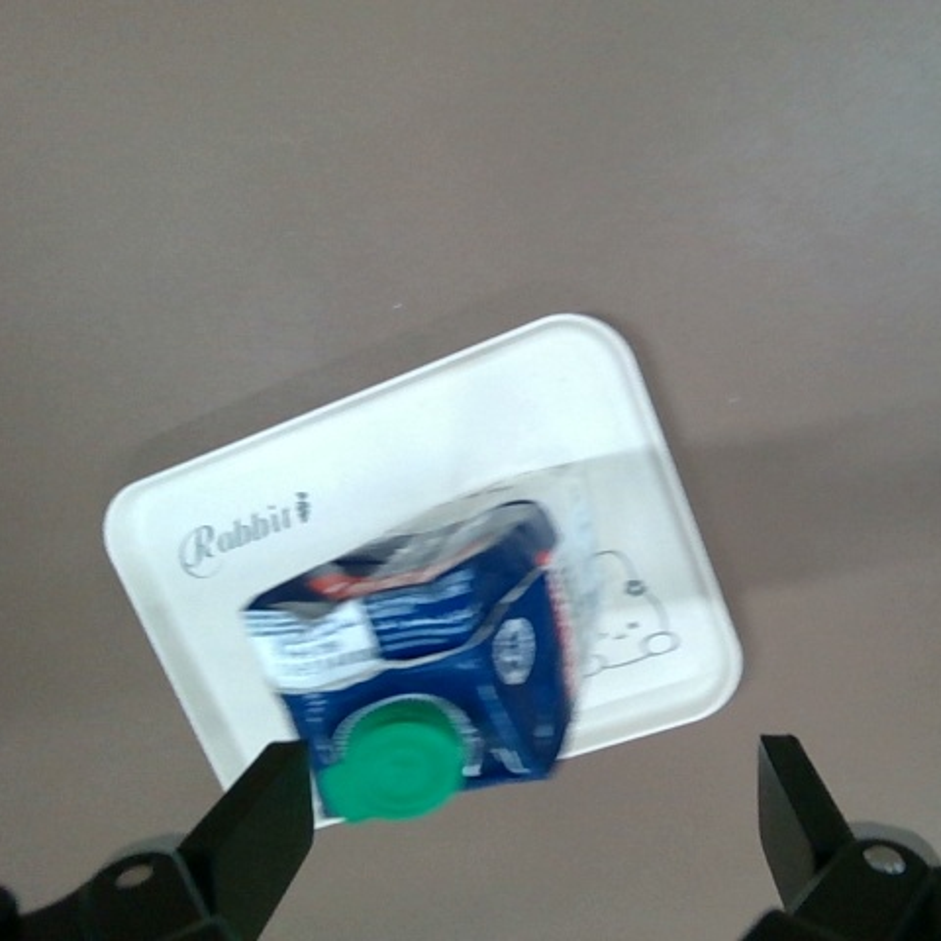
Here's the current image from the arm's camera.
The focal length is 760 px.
Question: Vertically, in the tool's frame, how far is it from the tool tip's line to the carton seen at <445, 657>? Answer in a sentence.
Answer: Seen from the wrist camera, the carton seen at <445, 657> sits off the gripper axis vertically, at 1.2 cm up.

Question: The gripper must shift which way to line up with the carton seen at <445, 657>, left or right? Answer in a sentence.
Answer: Aligning the TCP with the carton seen at <445, 657> requires a shift to the left.

Question: Tell me how much farther the gripper must advance to line up with the carton seen at <445, 657>. Answer in a sentence.
Answer: Along the gripper's pointing direction, the carton seen at <445, 657> lies ahead of the fingertips by 2.4 cm.

